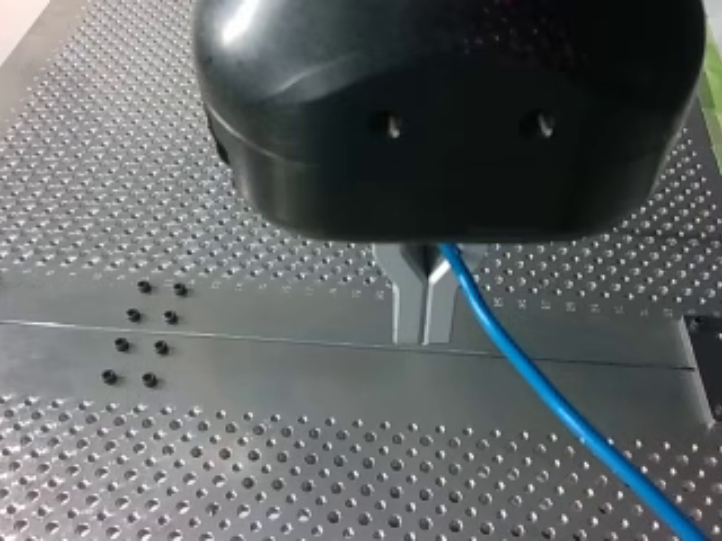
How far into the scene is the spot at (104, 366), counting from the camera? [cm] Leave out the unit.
52.6
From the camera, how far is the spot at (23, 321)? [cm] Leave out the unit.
55.4
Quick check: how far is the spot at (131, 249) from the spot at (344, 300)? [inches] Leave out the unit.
7.7
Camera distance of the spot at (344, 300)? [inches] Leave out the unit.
22.5
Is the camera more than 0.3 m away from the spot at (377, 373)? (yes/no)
Yes.
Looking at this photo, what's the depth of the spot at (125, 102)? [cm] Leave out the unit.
75.8
